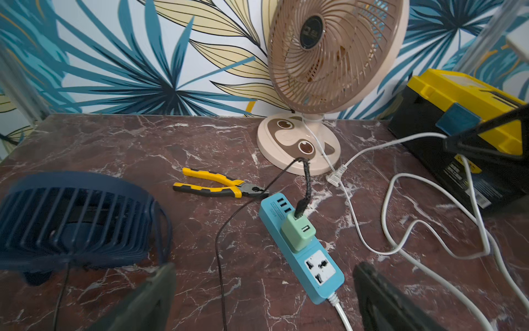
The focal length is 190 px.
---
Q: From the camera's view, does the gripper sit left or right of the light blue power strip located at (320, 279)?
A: left
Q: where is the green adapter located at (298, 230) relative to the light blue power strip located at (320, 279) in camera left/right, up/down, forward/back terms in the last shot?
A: 32 mm to the left, then 67 mm up, then 9 mm back
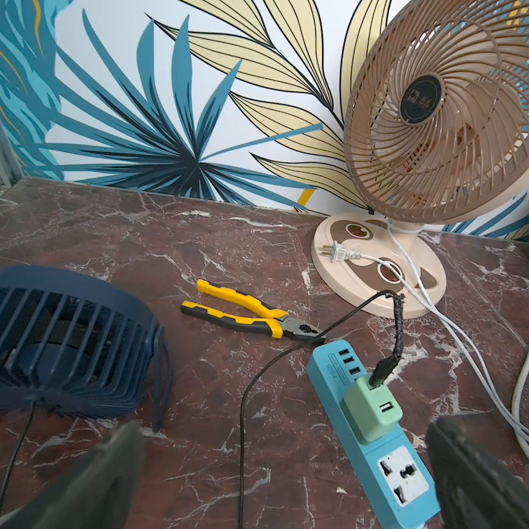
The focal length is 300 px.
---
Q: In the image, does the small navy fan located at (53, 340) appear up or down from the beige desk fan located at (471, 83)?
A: down
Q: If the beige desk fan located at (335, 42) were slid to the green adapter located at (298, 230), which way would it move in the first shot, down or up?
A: down
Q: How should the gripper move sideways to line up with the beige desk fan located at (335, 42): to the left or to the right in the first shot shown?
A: right
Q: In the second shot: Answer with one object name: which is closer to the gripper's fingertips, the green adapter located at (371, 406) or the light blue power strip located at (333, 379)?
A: the green adapter
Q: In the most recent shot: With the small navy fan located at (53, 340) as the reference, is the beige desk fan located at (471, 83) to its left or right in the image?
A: right
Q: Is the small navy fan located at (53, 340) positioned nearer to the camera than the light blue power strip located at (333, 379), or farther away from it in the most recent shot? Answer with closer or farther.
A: closer
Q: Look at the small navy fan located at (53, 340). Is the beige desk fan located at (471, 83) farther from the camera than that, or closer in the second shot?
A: farther
